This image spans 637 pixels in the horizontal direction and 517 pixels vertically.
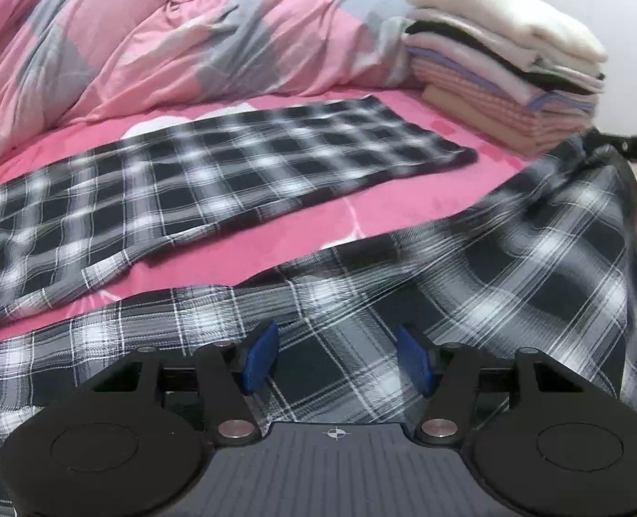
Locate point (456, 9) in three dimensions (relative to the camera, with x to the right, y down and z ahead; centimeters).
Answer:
(18.8, -34.6, 35.8)

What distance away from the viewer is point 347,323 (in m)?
0.164

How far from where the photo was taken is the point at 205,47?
399 millimetres

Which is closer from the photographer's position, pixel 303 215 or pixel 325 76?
pixel 303 215

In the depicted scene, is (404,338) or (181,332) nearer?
(404,338)

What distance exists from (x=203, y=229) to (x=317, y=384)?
0.427ft

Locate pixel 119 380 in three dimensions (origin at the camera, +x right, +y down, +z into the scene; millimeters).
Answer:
(-54, 33, 77)

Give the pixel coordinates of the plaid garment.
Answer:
(497,267)

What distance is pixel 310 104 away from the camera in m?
0.439

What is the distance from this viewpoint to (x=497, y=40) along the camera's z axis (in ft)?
1.046

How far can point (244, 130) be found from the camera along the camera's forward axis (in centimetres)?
36.1

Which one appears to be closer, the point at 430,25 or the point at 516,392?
the point at 516,392

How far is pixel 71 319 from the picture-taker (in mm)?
149

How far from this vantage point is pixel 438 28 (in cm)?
40.5

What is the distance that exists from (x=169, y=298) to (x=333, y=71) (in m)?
0.459

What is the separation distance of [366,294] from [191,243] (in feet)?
0.391

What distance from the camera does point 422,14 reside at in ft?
1.388

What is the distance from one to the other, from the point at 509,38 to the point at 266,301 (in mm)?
400
